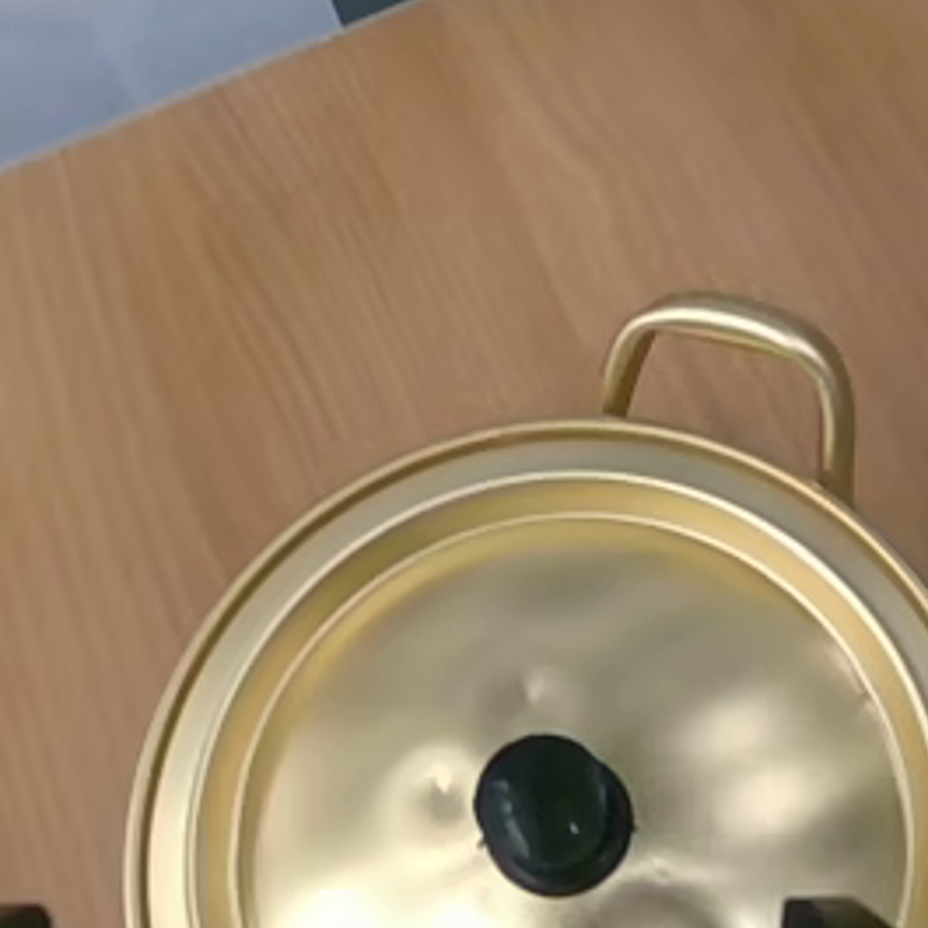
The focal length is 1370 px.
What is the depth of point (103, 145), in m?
0.44
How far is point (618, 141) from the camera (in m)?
0.40
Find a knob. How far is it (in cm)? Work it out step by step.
Location: (551, 807)
Edges: (492, 757), (609, 873)
Apparent span = sqrt((609 - 492)^2 + (873 - 757)^2) = 165 px
Physical span ≈ 3.0 cm
Depth = focal length * physical span / apparent span = 1370 * 3.0 / 165 = 24.9 cm
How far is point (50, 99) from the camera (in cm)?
45.2
